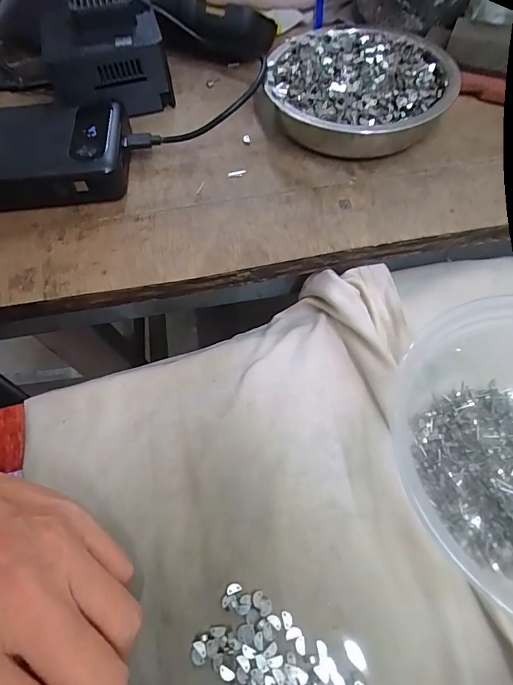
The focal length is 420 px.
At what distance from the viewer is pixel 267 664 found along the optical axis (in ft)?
0.55

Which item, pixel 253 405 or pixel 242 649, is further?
pixel 253 405

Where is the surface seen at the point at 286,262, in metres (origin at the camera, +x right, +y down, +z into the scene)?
(0.017, -0.045, 0.237)

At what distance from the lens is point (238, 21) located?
28.7cm

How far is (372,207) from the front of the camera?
9.83 inches

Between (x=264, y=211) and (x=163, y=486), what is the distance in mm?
163

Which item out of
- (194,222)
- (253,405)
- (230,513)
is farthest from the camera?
(194,222)

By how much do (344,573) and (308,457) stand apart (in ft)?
0.17

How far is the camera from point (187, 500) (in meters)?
0.20

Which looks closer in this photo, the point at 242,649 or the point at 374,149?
the point at 242,649

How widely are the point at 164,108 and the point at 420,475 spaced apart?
0.29 meters

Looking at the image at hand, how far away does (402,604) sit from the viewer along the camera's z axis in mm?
180

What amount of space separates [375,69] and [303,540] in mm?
285

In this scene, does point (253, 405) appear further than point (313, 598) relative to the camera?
Yes

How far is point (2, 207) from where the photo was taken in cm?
25.7

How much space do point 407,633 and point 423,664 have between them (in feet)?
0.04

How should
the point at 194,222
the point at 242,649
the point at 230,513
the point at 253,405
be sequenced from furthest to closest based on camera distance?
the point at 194,222 → the point at 253,405 → the point at 230,513 → the point at 242,649

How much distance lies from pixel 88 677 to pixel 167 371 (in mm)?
143

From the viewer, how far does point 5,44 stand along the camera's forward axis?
0.32 m

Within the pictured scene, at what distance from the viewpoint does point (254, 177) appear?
265 millimetres

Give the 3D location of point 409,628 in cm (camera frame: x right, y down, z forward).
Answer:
(6.4, 11.9, 17.6)

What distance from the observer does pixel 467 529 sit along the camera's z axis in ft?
0.63

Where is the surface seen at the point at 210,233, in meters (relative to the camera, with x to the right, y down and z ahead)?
(-0.027, -0.063, 0.245)
